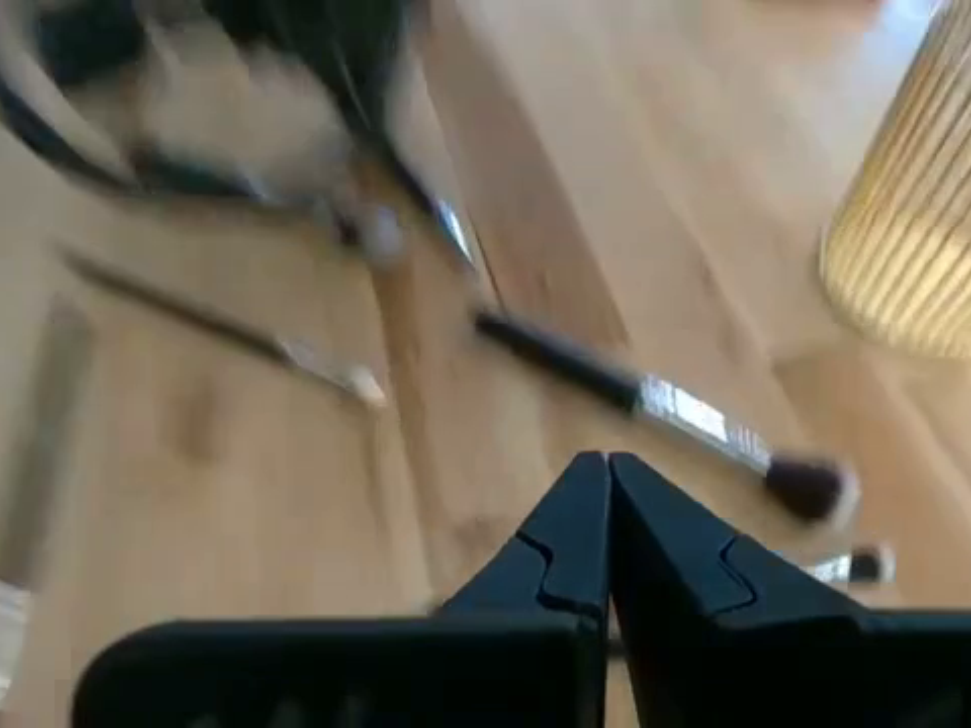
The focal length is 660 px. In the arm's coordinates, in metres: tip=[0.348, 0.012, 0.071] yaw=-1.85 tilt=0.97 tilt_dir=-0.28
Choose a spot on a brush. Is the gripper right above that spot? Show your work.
Brush: pixel (672, 411)
Spot straight below the gripper: (593, 619)
Gap right in the picture ≈ 0.027 m
Gap up in the picture ≈ 0.064 m
Picture right, in the arm's axes = (cos(yaw), sin(yaw)) = (cos(-1.85), sin(-1.85)) = (-0.276, -0.961)
Picture up, in the arm's axes = (-sin(yaw), cos(yaw)) = (0.961, -0.276)
Move = gap right * picture right + gap up * picture up = 0.027 * (-0.276, -0.961) + 0.064 * (0.961, -0.276) = (0.054, -0.044) m
Target = tip + move = (0.348, 0.012) + (0.054, -0.044) = (0.402, -0.032) m
Distance to move = sqrt(0.054^2 + (-0.044)^2) = 0.070 m
Lined up (within 0.02 m)? 0.070 >= 0.02, so no
